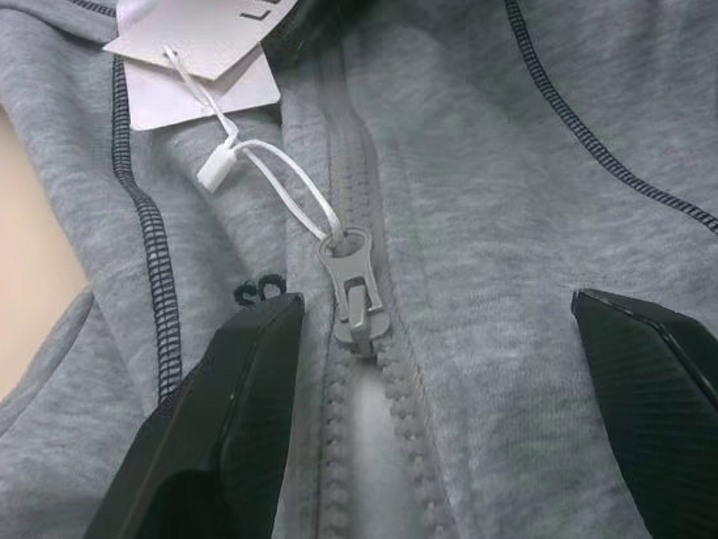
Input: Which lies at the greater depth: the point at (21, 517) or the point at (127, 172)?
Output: The point at (127, 172).
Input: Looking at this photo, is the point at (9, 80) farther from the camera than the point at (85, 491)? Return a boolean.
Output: True
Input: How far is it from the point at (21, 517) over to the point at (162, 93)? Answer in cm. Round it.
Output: Approx. 11 cm.
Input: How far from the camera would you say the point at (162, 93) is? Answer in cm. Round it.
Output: Approx. 14 cm.
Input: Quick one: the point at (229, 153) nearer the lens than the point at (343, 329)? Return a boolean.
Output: False
